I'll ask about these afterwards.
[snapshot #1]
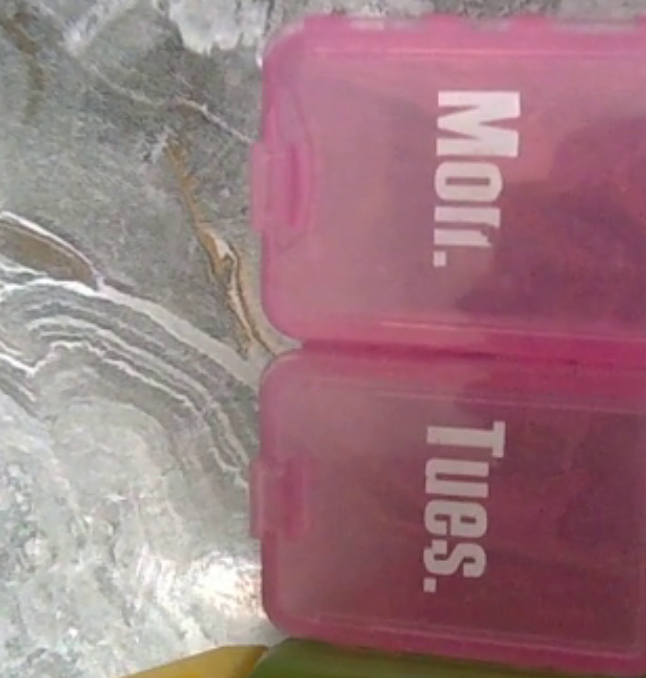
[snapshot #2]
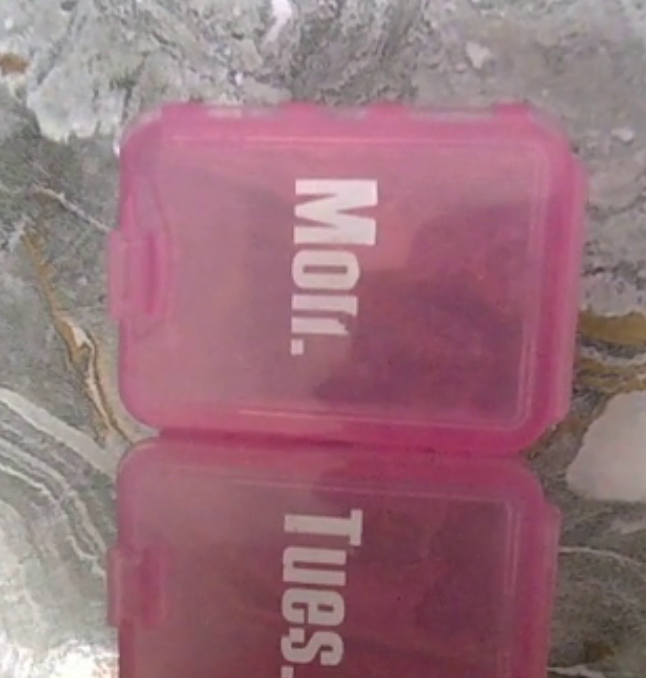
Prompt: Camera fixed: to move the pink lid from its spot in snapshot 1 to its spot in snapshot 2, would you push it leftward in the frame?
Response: Yes

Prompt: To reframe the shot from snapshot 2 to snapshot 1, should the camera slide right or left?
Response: Left

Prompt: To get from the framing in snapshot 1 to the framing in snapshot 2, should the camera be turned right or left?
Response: Right

